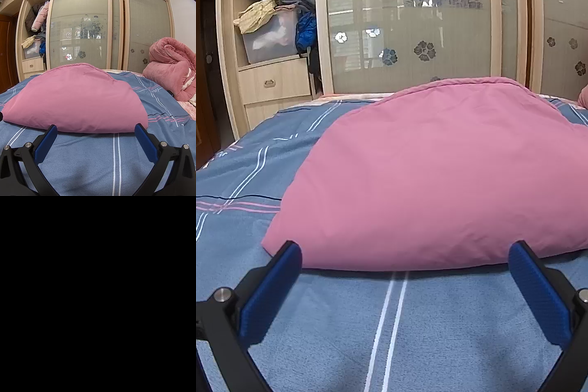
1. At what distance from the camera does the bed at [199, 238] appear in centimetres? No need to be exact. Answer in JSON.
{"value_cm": 28}
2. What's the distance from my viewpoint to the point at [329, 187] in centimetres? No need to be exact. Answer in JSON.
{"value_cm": 28}
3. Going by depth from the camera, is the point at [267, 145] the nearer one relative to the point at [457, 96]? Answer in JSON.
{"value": false}
